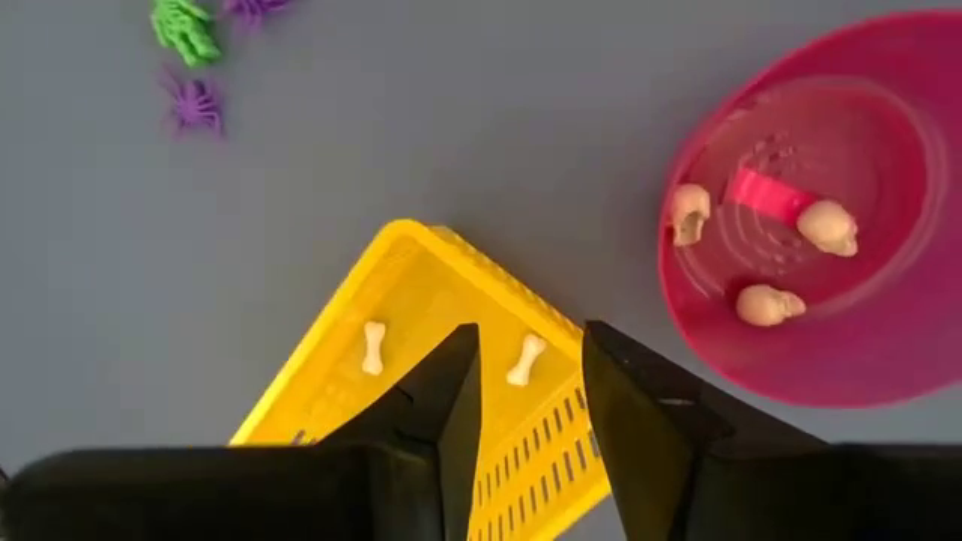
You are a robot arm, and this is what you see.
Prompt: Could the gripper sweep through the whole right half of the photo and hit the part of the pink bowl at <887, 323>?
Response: Yes.

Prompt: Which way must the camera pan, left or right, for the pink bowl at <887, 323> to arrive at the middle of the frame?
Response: Right.

